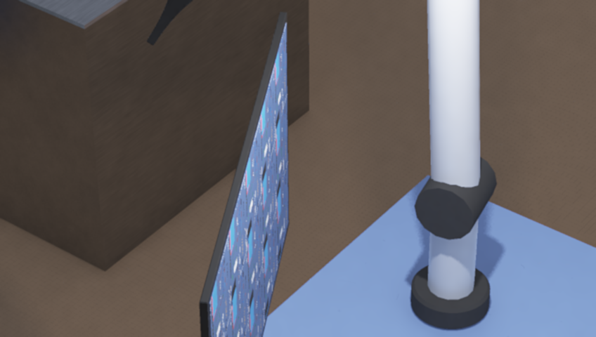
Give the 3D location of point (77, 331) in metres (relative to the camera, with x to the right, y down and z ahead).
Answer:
(-0.390, 0.288, 3.466)

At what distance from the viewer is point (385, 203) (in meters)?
3.749

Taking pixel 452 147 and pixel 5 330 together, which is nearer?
pixel 452 147

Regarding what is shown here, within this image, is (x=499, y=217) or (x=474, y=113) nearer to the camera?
(x=474, y=113)

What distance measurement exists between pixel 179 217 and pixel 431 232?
136.5cm

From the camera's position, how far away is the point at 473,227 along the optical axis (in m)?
2.423

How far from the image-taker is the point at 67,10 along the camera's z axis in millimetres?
3306

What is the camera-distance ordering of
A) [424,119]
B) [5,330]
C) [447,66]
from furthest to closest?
[424,119], [5,330], [447,66]

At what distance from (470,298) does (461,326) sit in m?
0.038

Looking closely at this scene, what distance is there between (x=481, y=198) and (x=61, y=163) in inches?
50.66

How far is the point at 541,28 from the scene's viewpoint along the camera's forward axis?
13.881ft

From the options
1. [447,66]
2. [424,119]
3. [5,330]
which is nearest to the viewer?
[447,66]

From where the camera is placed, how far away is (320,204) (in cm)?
374.9

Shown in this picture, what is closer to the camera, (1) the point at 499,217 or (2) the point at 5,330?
(1) the point at 499,217

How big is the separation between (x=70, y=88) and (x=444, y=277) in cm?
111.3

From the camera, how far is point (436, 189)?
236.9 centimetres

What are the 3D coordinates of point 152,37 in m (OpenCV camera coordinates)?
(-0.181, -0.163, 2.428)

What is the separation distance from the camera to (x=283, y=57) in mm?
2242

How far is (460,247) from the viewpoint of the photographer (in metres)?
2.430

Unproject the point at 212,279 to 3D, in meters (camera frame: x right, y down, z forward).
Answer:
(-0.082, 0.106, 1.869)

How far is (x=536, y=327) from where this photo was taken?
249.1cm

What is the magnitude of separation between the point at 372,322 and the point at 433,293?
0.087m

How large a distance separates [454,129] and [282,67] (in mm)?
231
